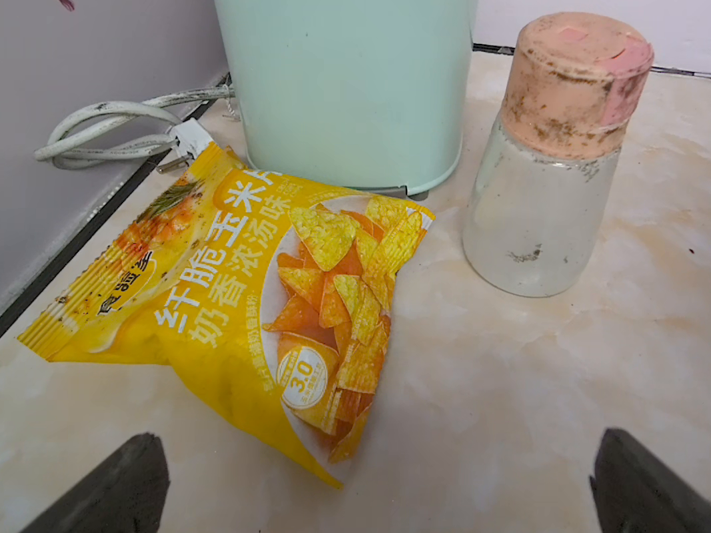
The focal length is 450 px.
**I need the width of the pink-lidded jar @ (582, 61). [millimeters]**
I'd put it at 50 mm.

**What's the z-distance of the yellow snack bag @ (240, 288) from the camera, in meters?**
It's about 0.175 m away.

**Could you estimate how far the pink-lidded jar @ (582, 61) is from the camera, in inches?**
It's about 6.0 in away.

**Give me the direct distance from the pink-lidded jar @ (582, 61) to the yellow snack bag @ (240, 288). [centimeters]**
Around 14.7 cm, point to point.

